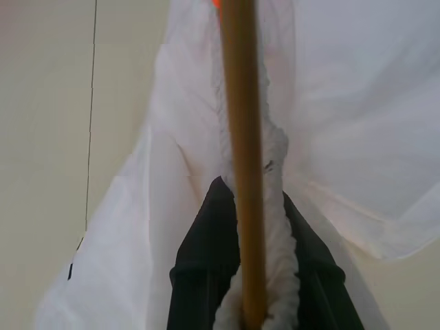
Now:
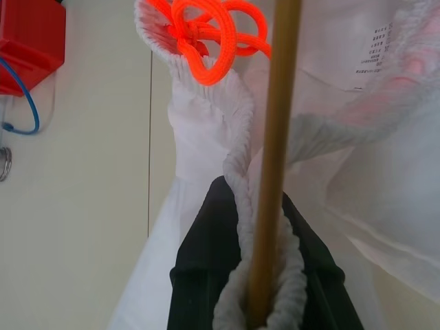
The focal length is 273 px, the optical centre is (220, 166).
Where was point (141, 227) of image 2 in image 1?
[84, 140]
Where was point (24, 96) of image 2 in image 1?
out of view
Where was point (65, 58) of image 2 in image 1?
out of view
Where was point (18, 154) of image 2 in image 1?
out of view
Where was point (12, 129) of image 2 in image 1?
out of view
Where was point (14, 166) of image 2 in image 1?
out of view
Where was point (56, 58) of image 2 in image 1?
out of view
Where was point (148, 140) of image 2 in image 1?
[92, 63]
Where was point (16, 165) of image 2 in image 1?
out of view
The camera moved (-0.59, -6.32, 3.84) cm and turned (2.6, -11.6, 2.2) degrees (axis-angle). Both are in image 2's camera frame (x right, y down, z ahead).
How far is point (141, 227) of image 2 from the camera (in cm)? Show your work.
Match in image 1: (84, 140)
Lens distortion: small
Without the rotation = (84, 140) rotated by (-2.6, 11.6, -2.2) degrees = (147, 158)
Disparity in y = 158 − 227 = -69 px
Pixels from centre = 158 − 166 = -8 px
Depth = (focal length × move down − pixels from centre × move ahead) ÷ disparity = (273 × (-6.32) − (-8) × 3.84) ÷ (-69) = (-1725.36 − (-30.72)) ÷ (-69) = -1694.64 ÷ (-69) = 24.6 cm
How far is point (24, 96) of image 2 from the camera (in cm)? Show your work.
Match in image 1: out of view, so can't triangulate
Depth ≈ 46.9 cm
